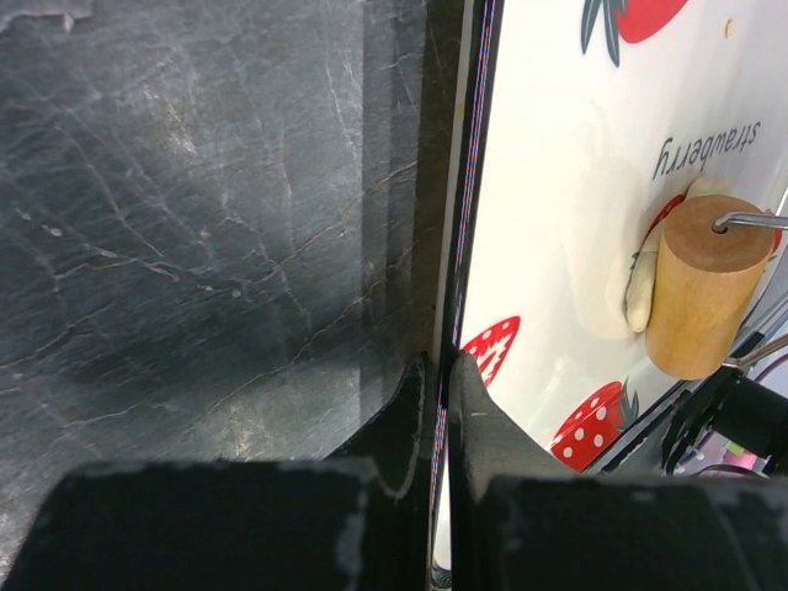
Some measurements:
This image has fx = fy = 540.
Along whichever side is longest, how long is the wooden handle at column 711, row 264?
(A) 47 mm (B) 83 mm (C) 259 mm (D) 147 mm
(B) 83 mm
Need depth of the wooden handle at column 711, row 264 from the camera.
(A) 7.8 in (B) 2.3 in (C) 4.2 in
(A) 7.8 in
